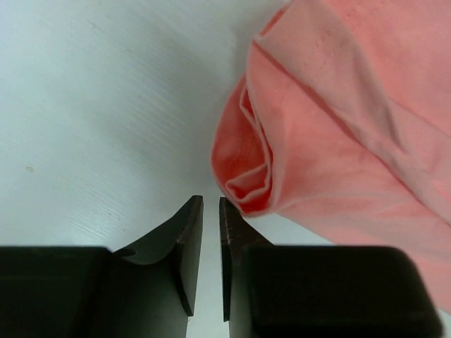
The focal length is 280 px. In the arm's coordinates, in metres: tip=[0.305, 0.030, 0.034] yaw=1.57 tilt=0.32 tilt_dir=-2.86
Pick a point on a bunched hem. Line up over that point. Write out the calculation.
Bunched hem: pixel (246, 177)
Where the gripper would land: (215, 175)
Error right in the picture ≈ 0.019 m
Error up in the picture ≈ 0.015 m
Picture right, in the arm's axes = (cos(yaw), sin(yaw)) = (cos(1.57), sin(1.57)) = (0.001, 1.000)
Picture up, in the arm's axes = (-sin(yaw), cos(yaw)) = (-1.000, 0.001)
Move = error right × picture right + error up × picture up = 0.019 × (0.001, 1.000) + 0.015 × (-1.000, 0.001) = (-0.015, 0.019) m
Target = tip + move = (0.305, 0.030) + (-0.015, 0.019) = (0.290, 0.049) m
Distance to move = √((-0.015)² + 0.019²) = 0.024 m
Lined up before moving (within 0.02 m)? 0.024 ≥ 0.02, so no
